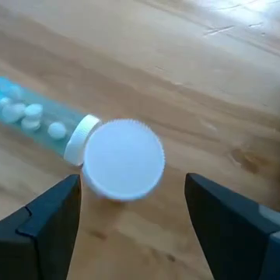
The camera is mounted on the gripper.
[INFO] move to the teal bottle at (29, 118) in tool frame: left: 0.06 m, up: 0.02 m, forward: 0.04 m
